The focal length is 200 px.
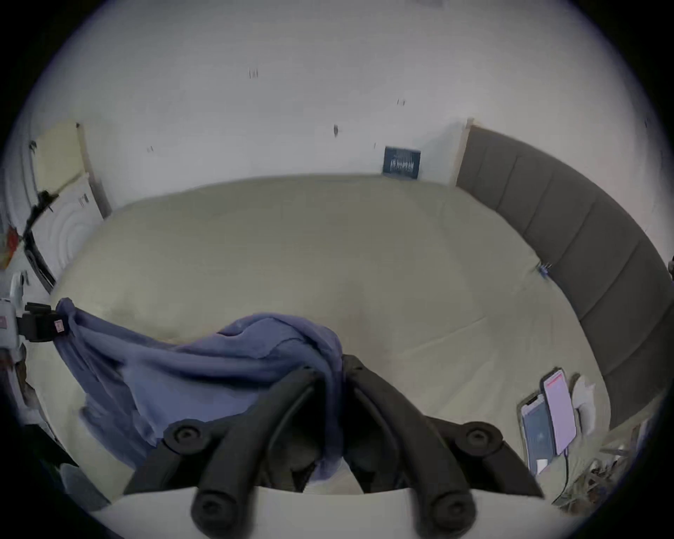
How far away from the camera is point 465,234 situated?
551 mm

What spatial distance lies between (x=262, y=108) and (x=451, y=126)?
87.0cm

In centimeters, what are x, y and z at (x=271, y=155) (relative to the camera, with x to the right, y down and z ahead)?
(-30.0, -52.4, 78.3)

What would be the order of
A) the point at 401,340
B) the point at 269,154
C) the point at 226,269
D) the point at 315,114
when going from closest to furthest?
the point at 401,340, the point at 226,269, the point at 315,114, the point at 269,154

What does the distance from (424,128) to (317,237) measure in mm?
739

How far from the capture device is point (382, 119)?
0.693 metres

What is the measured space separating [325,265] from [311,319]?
0.149 m

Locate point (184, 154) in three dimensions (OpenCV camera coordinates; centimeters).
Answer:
(-78.1, -59.3, 70.8)

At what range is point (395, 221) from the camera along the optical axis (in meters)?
0.616

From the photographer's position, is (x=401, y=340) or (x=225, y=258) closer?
(x=401, y=340)

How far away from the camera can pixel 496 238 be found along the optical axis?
518 millimetres

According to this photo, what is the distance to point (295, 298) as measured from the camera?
37.4 centimetres

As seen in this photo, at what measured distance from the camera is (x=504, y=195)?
0.524m

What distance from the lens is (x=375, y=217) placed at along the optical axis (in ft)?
2.080

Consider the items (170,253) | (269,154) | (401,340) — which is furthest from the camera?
(269,154)

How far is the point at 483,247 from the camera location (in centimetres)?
49.1

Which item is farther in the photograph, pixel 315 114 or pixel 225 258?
pixel 315 114

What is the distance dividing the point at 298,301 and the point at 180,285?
310 millimetres

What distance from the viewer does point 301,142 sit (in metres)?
0.759

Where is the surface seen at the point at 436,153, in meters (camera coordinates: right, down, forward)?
(0.479, -0.562, 0.780)

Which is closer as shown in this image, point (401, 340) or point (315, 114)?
point (401, 340)

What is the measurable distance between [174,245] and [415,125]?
1086 mm

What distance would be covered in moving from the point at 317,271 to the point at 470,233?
50.8cm
